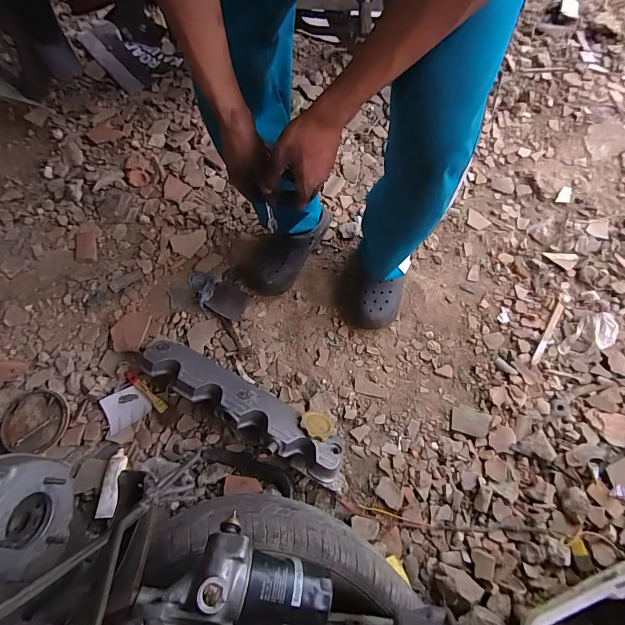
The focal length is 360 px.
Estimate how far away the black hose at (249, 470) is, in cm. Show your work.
Opposite edges: (204, 450), (293, 491)
Actual size: about 20.9 cm
Apparent size = sqrt((293 - 204)^2 + (491 - 450)^2) = 98 px
Distance from the camera = focal length * actual size / apparent size = 360 * 20.9 / 98 = 76.8 cm
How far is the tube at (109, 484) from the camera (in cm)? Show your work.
Opposite edges: (121, 448), (102, 519)
Actual size: about 15.4 cm
Apparent size = sqrt((121 - 102)^2 + (519 - 448)^2) = 73 px
Distance from the camera = focal length * actual size / apparent size = 360 * 15.4 / 73 = 75.9 cm
